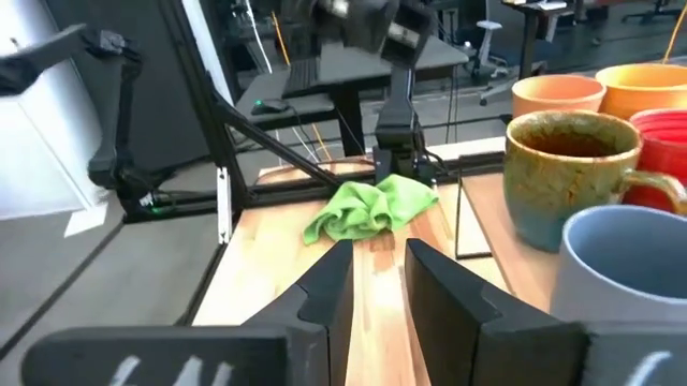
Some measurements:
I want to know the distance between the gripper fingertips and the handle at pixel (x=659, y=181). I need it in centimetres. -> 25.8 centimetres
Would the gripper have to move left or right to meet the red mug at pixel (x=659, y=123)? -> right
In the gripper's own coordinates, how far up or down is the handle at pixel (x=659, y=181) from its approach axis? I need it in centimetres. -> down by 2.5 centimetres
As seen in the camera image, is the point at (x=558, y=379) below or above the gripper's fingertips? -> below
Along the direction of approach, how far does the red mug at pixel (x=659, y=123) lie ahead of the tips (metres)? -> 0.232 metres
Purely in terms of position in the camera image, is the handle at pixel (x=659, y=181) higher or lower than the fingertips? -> higher
